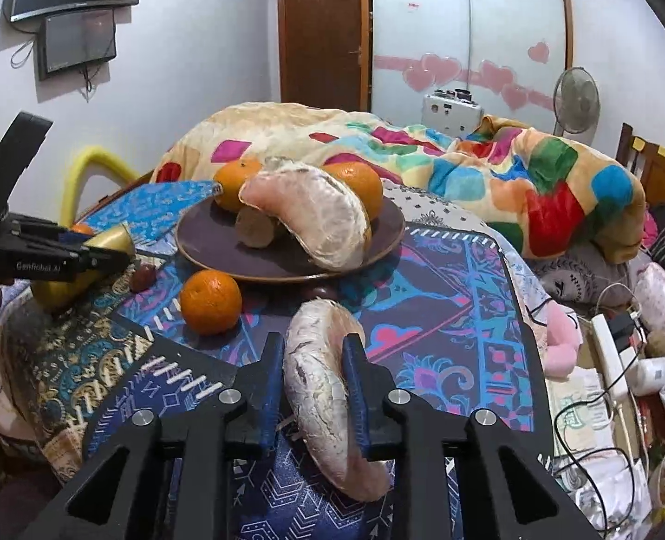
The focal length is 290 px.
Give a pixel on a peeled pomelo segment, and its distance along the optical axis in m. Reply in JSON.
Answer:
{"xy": [323, 383], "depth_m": 0.101}

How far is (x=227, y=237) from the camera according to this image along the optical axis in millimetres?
236

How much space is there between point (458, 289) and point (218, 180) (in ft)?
0.738

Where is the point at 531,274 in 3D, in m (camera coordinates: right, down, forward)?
(0.351, 0.007, 0.418)

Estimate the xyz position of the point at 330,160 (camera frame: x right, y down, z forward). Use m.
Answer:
(-0.001, -0.194, 0.487)

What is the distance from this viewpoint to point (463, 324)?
0.170 meters

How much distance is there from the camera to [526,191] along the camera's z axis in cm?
47.1

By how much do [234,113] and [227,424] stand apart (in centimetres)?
86.4

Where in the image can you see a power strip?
[610,360]

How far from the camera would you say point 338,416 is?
93 mm

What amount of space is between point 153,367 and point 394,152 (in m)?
0.657

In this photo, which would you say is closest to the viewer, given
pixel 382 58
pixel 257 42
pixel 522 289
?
pixel 522 289

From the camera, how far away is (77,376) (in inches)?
4.39

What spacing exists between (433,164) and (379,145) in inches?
7.89

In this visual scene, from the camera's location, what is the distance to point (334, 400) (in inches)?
3.81

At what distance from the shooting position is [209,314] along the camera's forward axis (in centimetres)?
14.0

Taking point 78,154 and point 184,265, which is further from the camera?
point 78,154

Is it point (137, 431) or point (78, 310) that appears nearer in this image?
point (137, 431)

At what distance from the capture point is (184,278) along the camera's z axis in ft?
0.648
